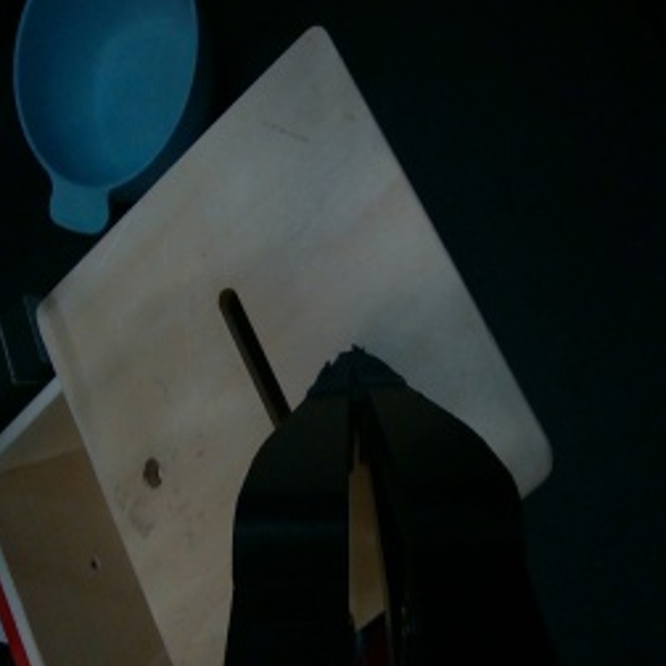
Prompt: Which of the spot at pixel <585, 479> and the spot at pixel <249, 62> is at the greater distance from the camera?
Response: The spot at pixel <249, 62>.

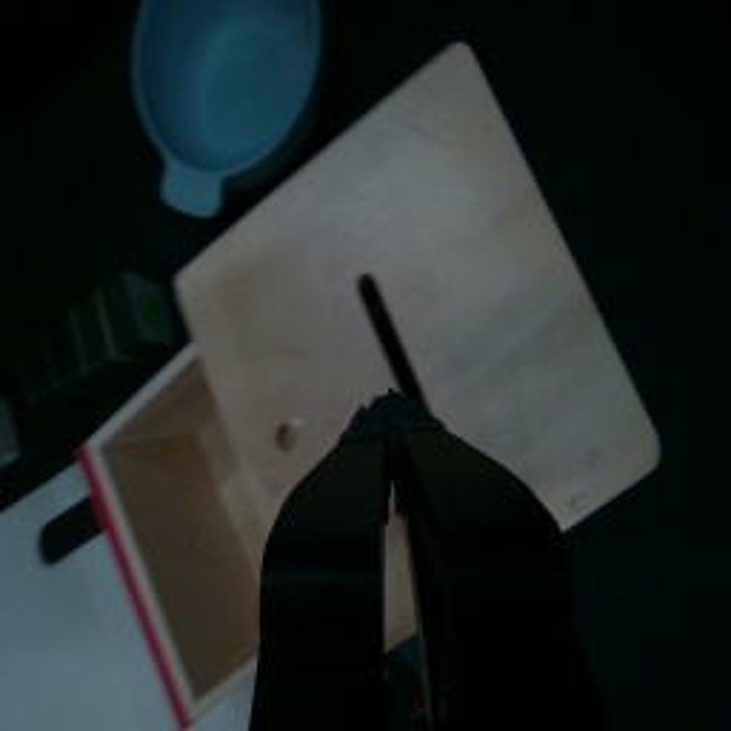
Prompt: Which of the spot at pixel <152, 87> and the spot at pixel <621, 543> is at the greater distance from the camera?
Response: The spot at pixel <152, 87>.

